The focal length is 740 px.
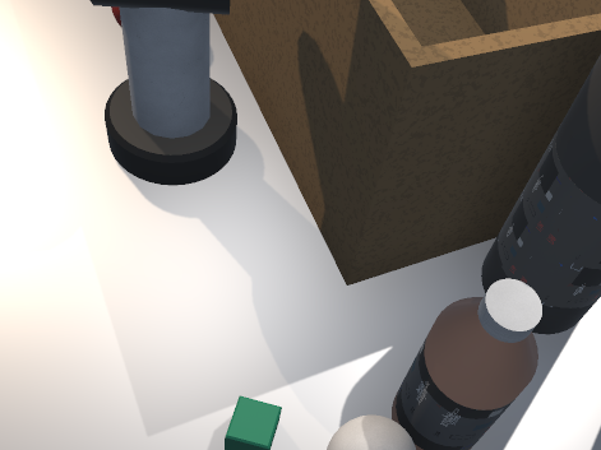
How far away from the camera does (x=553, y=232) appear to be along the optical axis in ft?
1.482

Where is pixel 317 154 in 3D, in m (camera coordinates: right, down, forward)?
(0.012, -0.050, 0.530)

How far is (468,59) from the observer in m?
0.375

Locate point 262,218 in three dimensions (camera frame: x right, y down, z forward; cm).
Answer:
(-2.9, -0.5, 57.1)

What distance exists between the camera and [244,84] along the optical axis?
64.8 cm

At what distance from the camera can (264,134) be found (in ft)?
2.030

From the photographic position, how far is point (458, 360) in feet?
1.253

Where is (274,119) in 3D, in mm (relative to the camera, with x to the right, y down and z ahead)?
(-20, -85, 602)

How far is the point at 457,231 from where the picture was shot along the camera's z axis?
543 mm

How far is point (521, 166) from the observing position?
497mm

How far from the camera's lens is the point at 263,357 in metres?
0.507

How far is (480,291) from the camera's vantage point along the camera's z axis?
1.812 ft

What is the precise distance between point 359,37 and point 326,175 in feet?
0.433
